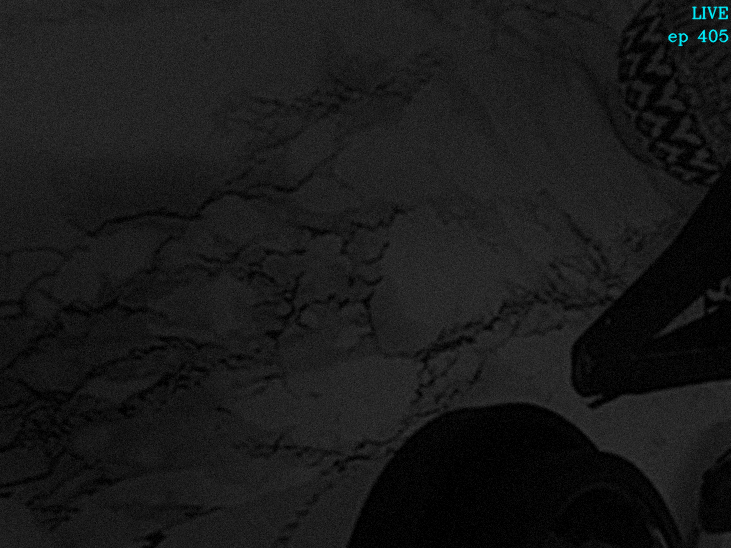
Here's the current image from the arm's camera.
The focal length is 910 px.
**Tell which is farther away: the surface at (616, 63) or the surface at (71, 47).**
the surface at (616, 63)

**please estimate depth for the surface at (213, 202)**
25.9 centimetres

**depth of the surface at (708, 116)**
47.1 centimetres

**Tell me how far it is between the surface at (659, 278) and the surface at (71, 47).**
16.5 centimetres

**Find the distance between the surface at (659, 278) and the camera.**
19.1 centimetres

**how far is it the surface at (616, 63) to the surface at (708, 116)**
5.8 centimetres

